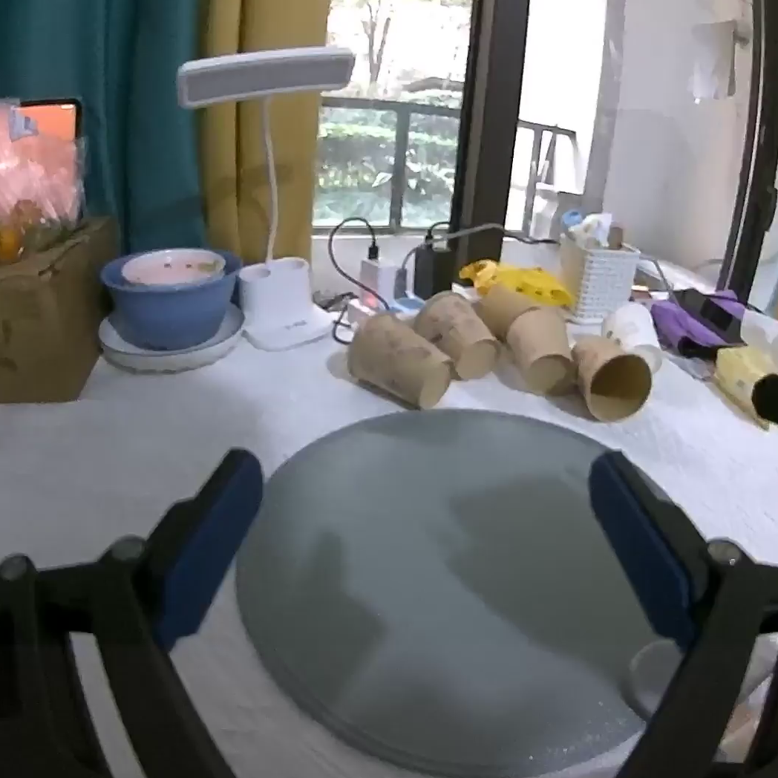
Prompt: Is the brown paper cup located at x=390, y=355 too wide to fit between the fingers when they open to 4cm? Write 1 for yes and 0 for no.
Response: 1

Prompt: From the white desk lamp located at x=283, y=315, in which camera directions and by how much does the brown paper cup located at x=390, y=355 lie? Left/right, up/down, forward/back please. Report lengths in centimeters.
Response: Right by 13.5cm, down by 4.1cm, back by 11.6cm.

